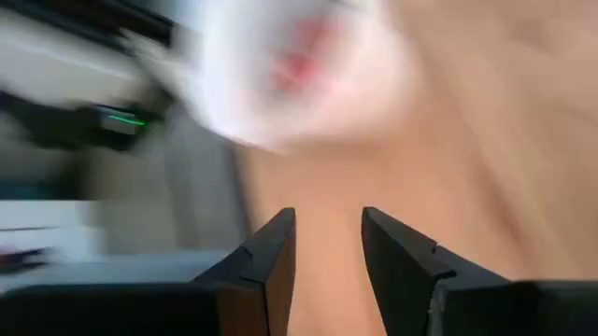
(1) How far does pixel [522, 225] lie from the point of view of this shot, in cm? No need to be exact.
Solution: About 19 cm
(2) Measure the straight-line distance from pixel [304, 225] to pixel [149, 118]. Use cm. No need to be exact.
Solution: About 36 cm
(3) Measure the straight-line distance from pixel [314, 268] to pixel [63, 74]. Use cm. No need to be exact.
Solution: About 270 cm
